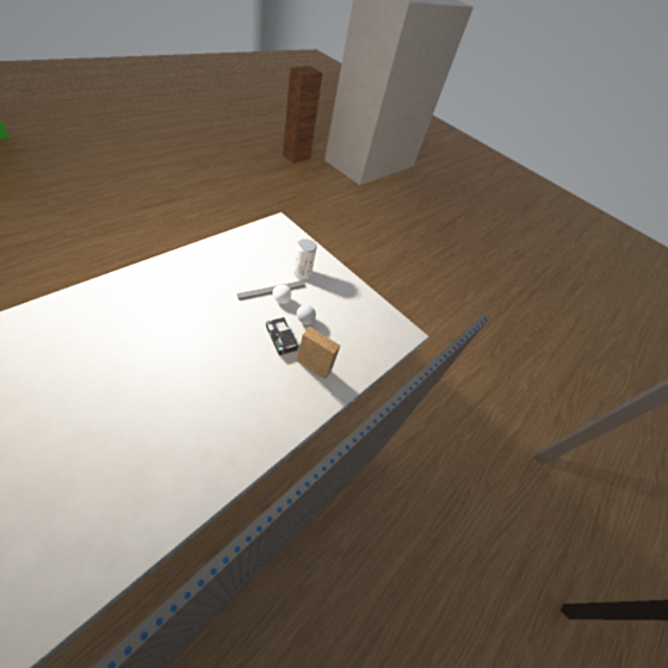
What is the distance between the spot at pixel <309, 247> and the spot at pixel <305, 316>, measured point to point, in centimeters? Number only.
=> 22.4
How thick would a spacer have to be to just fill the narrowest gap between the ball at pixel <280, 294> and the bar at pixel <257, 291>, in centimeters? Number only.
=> 1.3
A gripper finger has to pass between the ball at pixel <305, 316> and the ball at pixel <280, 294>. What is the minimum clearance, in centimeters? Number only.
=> 4.5
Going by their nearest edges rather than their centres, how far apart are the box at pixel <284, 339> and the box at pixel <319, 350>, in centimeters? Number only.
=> 1.8
